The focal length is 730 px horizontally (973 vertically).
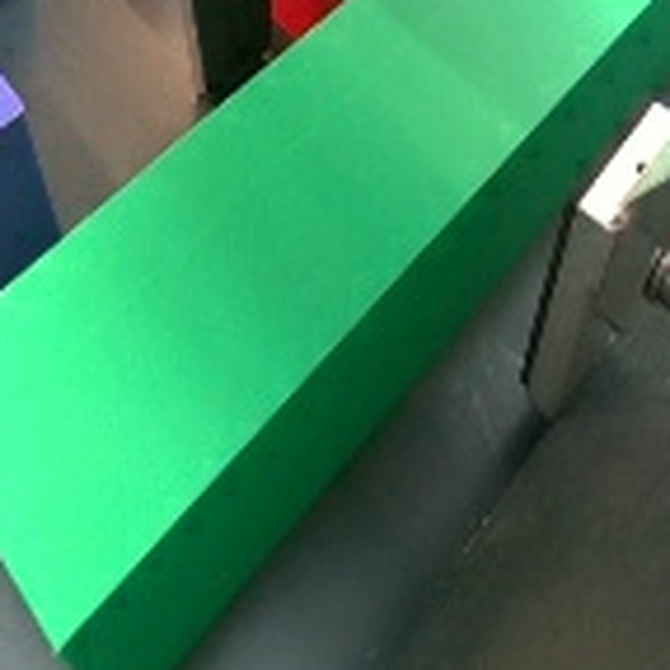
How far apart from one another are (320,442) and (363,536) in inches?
0.79

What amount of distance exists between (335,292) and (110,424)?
3.3cm

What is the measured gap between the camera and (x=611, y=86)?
0.462 feet

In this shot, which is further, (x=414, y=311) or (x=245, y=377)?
(x=414, y=311)

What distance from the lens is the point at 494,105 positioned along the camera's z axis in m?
0.121

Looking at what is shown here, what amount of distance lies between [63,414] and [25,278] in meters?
0.026

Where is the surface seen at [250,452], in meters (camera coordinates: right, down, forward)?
(-0.011, 0.012, 0.097)

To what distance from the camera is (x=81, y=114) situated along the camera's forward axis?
0.545 feet

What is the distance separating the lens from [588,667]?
8.8cm

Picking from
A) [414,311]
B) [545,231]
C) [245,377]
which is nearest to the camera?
[245,377]

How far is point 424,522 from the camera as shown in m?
0.129

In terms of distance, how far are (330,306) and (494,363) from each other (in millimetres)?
52

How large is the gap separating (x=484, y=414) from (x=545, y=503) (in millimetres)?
26

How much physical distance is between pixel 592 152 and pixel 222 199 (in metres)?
0.082

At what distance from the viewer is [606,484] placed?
10.9cm

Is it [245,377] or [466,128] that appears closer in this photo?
[245,377]

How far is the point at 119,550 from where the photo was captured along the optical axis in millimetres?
89

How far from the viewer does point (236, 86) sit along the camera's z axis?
169 millimetres

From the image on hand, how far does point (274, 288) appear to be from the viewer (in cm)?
10.4

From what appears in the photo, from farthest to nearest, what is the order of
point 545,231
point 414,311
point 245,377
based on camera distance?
point 545,231
point 414,311
point 245,377

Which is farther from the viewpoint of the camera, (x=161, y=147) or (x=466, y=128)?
(x=161, y=147)

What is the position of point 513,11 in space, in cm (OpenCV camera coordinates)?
(3.2, -4.3, 13.1)

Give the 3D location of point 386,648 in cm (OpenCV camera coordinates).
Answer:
(0.9, 3.9, 12.0)
